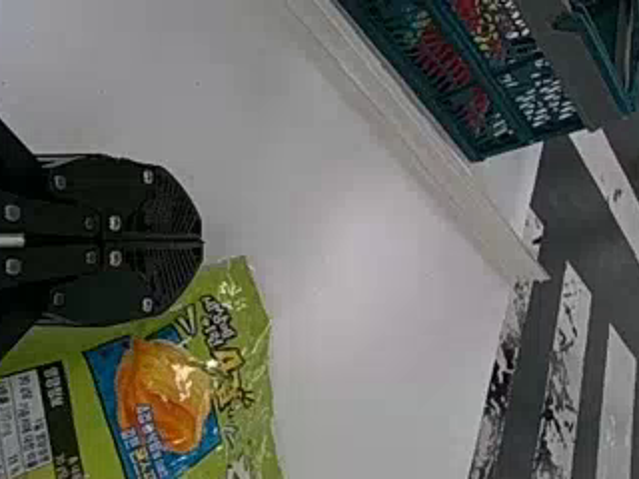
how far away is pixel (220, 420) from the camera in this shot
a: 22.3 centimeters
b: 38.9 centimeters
a

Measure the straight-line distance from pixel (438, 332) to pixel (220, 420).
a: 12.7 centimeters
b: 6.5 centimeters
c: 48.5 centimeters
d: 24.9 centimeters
d

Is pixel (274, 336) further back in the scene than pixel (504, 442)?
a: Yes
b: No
b

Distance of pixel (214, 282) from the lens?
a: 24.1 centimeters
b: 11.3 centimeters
a

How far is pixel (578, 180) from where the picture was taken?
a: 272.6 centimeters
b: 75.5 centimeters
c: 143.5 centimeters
a

